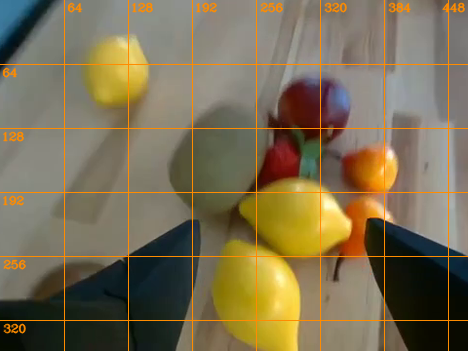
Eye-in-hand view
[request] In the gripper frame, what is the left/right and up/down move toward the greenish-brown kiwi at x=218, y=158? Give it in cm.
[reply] 3.3 cm to the left and 0.3 cm up should do it.
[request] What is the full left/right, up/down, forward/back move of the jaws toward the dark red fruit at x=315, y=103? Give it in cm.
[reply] 2.3 cm to the right, 2.9 cm up and 9.7 cm forward to get there.
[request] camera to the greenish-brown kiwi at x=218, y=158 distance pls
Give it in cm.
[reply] I'd say 17.5 cm.
